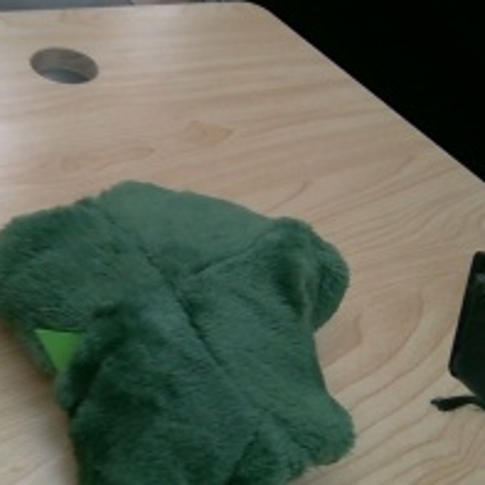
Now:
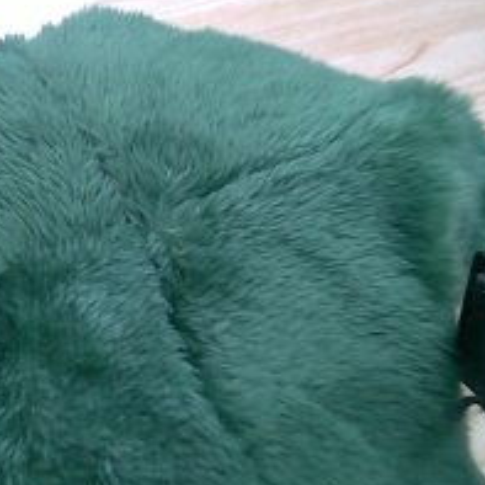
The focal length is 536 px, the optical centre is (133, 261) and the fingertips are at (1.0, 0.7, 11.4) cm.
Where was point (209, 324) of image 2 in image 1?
[205, 324]
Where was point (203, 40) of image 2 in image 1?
[185, 198]
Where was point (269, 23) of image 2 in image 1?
[212, 172]
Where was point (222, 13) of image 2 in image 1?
[183, 167]
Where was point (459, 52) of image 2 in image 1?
[327, 187]
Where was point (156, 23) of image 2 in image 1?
[160, 189]
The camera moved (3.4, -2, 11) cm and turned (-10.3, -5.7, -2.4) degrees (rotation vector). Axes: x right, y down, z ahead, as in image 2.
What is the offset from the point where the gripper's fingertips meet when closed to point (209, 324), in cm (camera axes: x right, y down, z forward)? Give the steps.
In image 1: (205, 324)
Lens distortion: small
With the camera's turn undone = (205, 324) rotated by (10.3, 5.7, 2.4) degrees = (259, 232)
Parallax in y = 232 - 324 = -92 px
Pixels from centre = 232 - 261 = -29 px
Depth = (focal length * move down - pixels from centre * move ahead) / parallax = (536 * (-2) - (-29) * 11) / (-92) = (-1072 - (-319)) / (-92) = -753 / (-92) = 8.2 cm
Right of the camera = (x - centre x) * depth / focal length = (209 - 133) * 8.2 / 536 = 1.2 cm
Down from the camera = (y - centre y) * depth / focal length = (324 - 261) * 8.2 / 536 = 1.0 cm
From the fingertips = (right, down, depth) - fingertips = (1.2, 1.0, 8.2) - (1.0, 0.7, 11.4) = (0.2, 0.3, -3.2) cm
Between the fingers? maybe
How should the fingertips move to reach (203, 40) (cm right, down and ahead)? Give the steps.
In image 1: (185, 198)
Lens distortion: small
With the camera's turn undone = (185, 198) rotated by (10.3, 5.7, 2.4) degrees = (248, 99)
Parallax in y = 99 - 40 = 59 px
Pixels from centre = 99 - 261 = -162 px
Depth = (focal length * move down - pixels from centre * move ahead) / parallax = (536 * (-2) - (-162) * 11) / 59 = (-1072 - (-1782)) / 59 = 710 / 59 = 12.0 cm
Right of the camera = (x - centre x) * depth / focal length = (203 - 133) * 12.0 / 536 = 1.6 cm
Down from the camera = (y - centre y) * depth / focal length = (40 - 261) * 12.0 / 536 = -4.9 cm
From the fingertips = (right, down, depth) - fingertips = (1.6, -4.9, 12.0) - (1.0, 0.7, 11.4) = (0.6, -5.6, 0.6) cm
Between the fingers? no
